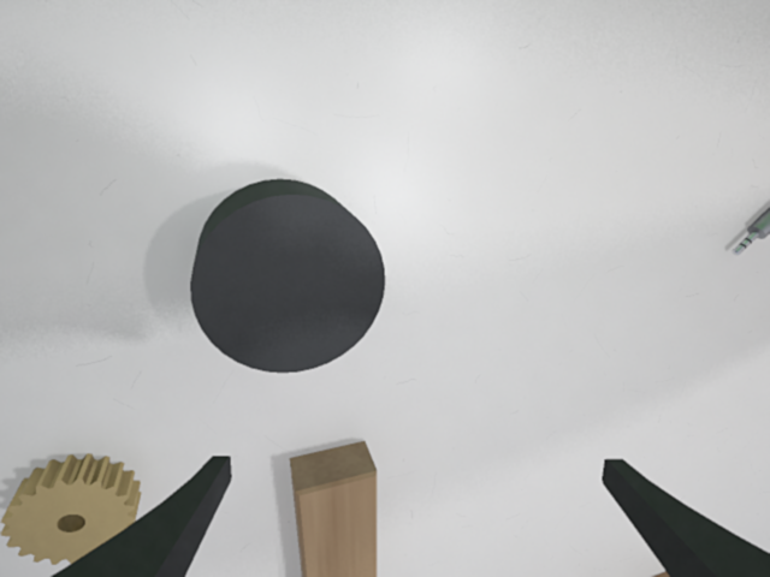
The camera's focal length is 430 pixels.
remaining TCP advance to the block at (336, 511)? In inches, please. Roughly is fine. 2 inches
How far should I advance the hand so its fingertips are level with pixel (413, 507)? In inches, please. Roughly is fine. 4 inches
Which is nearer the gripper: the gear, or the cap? the cap
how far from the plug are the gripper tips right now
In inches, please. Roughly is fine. 8 inches
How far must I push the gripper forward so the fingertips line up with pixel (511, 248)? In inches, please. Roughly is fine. 3 inches
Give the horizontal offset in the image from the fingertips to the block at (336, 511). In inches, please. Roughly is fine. 1 inch to the left
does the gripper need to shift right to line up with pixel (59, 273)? nope
